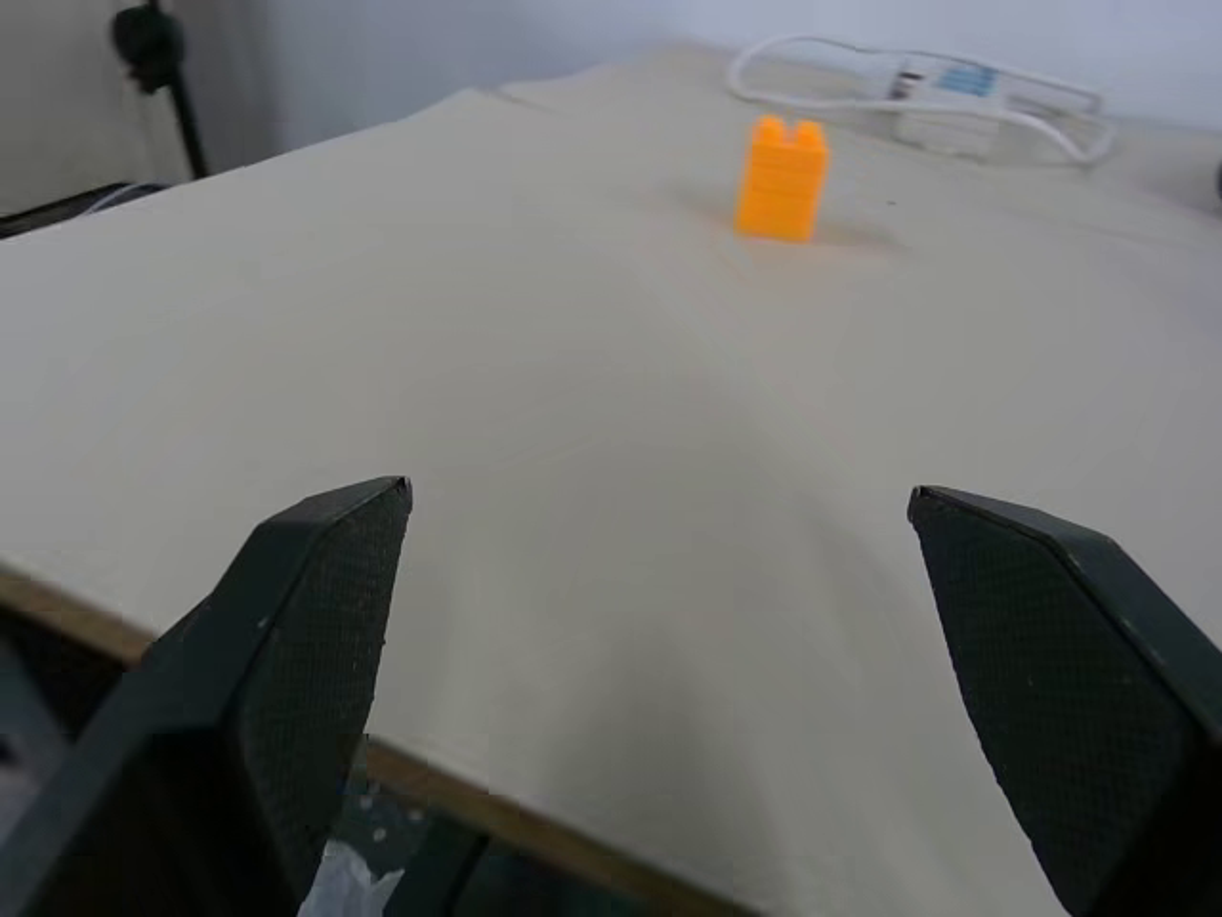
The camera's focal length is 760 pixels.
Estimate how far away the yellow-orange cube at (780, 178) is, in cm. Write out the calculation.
Real span ≈ 3.3 cm
Edges: (743, 171), (824, 187)
Span in pixels = sqrt((824 - 743)^2 + (187 - 171)^2) = 83 px
Distance = focal length * real span / span in pixels = 760 * 3.3 / 83 = 30.2 cm
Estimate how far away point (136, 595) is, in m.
0.150
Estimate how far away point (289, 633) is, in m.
0.064
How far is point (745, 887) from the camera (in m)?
0.114
